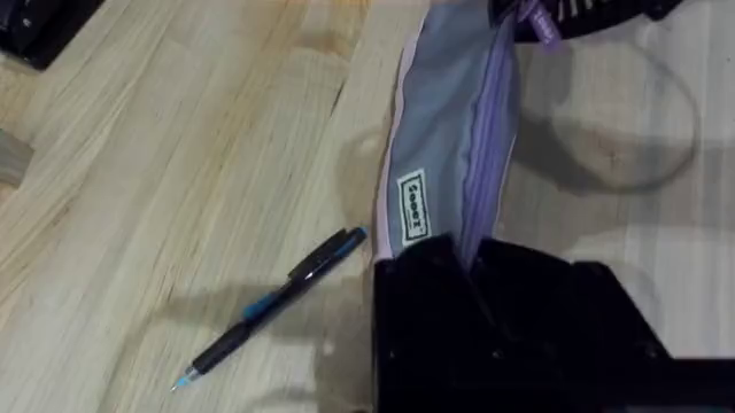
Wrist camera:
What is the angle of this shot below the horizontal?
Approximately 72 deg
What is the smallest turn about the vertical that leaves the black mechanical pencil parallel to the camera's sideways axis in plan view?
Approximately 42 deg
